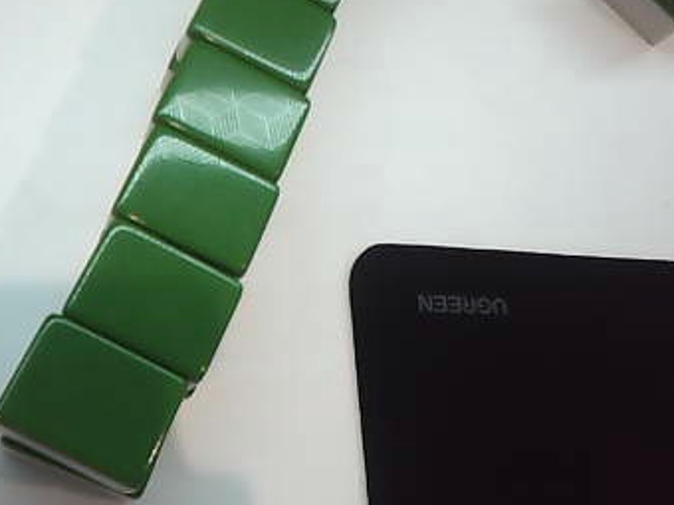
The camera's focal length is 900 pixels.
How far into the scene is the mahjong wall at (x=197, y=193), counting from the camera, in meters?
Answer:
~0.264 meters
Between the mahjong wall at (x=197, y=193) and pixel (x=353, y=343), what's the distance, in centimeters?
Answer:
~8.7 centimeters
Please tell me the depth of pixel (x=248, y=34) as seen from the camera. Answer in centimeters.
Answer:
~28.7 centimeters
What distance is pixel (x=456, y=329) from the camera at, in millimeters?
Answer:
~330 millimeters
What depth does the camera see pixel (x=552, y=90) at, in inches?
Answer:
~15.2 inches
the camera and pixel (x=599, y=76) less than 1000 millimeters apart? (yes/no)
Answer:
Yes
